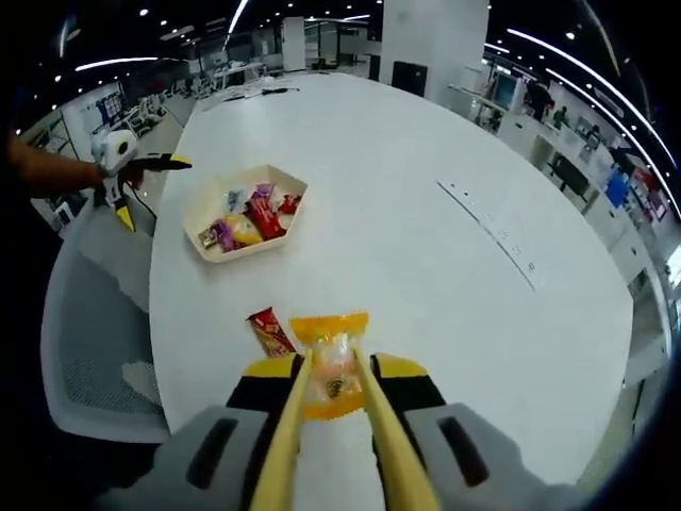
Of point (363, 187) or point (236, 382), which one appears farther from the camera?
point (363, 187)

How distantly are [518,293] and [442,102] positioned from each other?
2.820 m

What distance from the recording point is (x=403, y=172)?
0.434 m

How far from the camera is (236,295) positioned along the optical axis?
26.9 cm

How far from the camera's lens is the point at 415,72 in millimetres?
1813

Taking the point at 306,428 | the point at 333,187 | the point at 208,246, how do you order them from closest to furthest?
the point at 306,428
the point at 208,246
the point at 333,187

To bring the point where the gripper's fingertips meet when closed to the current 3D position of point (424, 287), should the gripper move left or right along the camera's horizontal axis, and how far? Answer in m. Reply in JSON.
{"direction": "right", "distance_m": 0.103}

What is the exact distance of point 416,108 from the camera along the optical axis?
0.770m

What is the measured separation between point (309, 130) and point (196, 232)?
43.0 cm

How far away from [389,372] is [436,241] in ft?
0.936

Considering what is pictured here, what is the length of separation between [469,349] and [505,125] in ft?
7.525

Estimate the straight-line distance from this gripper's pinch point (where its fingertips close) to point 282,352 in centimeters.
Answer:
12.3

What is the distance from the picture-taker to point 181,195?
400 millimetres

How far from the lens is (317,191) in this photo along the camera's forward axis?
390 mm

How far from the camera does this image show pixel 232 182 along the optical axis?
1.244 feet

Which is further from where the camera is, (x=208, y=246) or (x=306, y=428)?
(x=208, y=246)

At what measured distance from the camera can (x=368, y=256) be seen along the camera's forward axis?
1.011 feet

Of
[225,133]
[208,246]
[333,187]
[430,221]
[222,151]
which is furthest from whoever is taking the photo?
[225,133]

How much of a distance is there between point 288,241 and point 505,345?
346mm

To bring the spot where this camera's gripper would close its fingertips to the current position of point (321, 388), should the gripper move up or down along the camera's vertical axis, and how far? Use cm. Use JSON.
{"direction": "down", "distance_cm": 2.3}

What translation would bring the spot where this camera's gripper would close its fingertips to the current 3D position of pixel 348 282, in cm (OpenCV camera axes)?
(0.3, -2.4, 15.6)

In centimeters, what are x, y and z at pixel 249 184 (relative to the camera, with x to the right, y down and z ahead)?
(-16.6, -13.9, 38.7)

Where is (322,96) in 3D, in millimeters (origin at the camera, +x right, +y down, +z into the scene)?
(-65, -738, 829)

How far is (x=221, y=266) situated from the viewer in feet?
0.966

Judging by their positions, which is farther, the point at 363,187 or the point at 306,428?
the point at 363,187

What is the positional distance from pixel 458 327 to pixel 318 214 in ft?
0.869

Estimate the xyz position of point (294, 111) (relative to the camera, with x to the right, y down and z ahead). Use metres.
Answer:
(-0.158, -0.539, 0.685)
